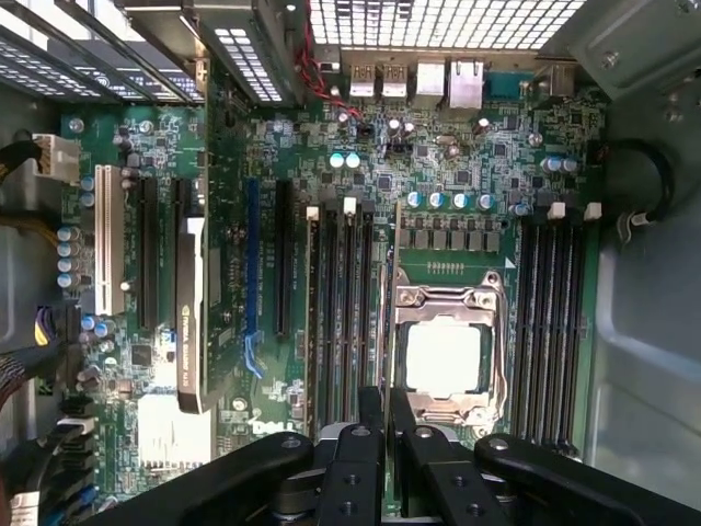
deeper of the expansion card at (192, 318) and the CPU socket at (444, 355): CPU socket
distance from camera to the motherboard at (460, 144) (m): 0.251
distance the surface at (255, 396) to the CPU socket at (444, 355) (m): 0.116
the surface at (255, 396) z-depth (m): 0.263
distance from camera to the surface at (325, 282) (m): 0.253
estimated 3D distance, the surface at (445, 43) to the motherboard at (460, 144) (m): 0.060
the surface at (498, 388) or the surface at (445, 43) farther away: surface at (498, 388)
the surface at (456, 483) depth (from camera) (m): 0.085
